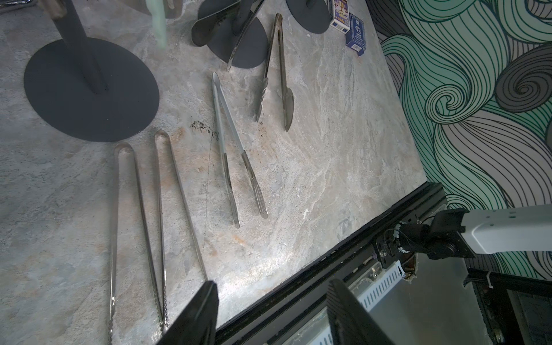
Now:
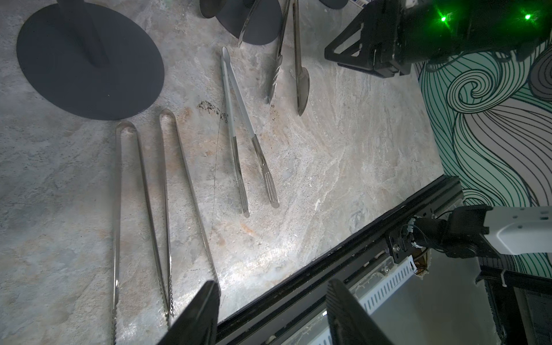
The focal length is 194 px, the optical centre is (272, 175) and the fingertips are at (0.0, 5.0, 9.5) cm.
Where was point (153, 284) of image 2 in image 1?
[148, 295]
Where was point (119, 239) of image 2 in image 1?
[116, 252]
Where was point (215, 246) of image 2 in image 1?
[208, 256]
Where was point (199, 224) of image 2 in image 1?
[192, 236]
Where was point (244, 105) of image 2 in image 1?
[233, 124]
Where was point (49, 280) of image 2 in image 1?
[48, 294]
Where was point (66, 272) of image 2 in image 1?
[65, 286]
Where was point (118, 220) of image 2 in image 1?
[115, 234]
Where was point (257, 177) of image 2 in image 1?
[247, 190]
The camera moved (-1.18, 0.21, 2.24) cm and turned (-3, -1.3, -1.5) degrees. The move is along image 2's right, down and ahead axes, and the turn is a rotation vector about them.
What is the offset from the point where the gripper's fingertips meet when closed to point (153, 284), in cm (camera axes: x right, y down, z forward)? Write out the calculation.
In image 1: (148, 295)
Lens distortion: small
Corrected for the turn = (148, 295) rotated by (3, 1.3, 1.5) degrees = (155, 277)
Shift in y = 277 - 284 = -7 px, too small to triangulate
Estimated depth: about 24.1 cm
Right of the camera: about -14.9 cm
Down from the camera: about 12.7 cm
Offset = (right, down, depth) - fingertips = (-14.9, 12.7, 24.1) - (0.0, 5.0, 9.5) = (-14.9, 7.7, 14.6) cm
Between the fingers? no
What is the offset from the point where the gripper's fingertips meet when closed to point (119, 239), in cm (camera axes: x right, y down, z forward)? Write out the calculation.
In image 1: (116, 252)
Lens distortion: small
Corrected for the turn = (116, 252) rotated by (3, 1.3, 1.5) degrees = (124, 235)
Shift in x = 124 - 119 = 5 px, too small to triangulate
Estimated depth: about 23.2 cm
Right of the camera: about -18.4 cm
Down from the camera: about 7.1 cm
Offset = (right, down, depth) - fingertips = (-18.4, 7.1, 23.2) - (0.0, 5.0, 9.5) = (-18.4, 2.1, 13.7) cm
Between the fingers? no
